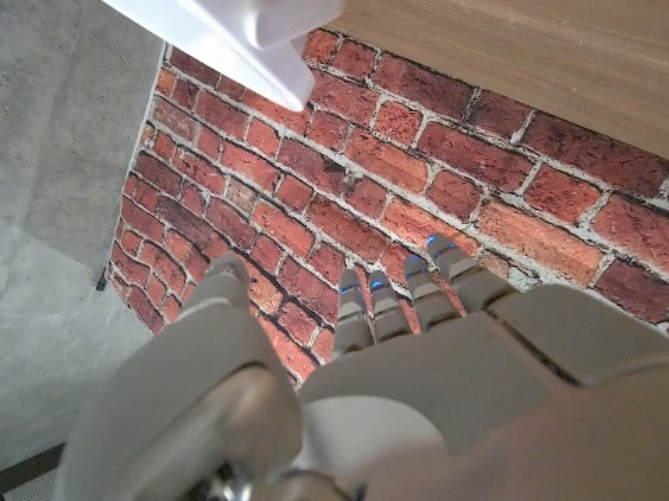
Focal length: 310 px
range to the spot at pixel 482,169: 494 millimeters
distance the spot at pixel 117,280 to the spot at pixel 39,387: 485 millimeters
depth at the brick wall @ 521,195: 463 millimeters
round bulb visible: Nope
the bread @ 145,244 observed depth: Bread not found
